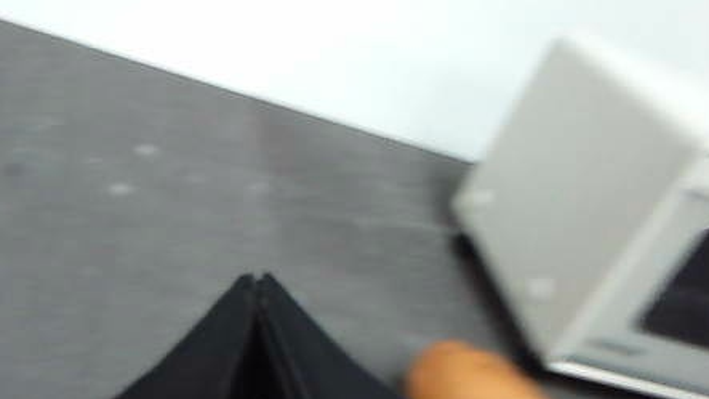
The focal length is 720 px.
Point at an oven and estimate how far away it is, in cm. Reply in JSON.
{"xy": [620, 217], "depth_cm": 46.2}
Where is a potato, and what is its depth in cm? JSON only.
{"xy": [482, 393], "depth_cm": 39.8}
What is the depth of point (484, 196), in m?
0.61
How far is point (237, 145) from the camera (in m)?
0.68
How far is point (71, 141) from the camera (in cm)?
57.1
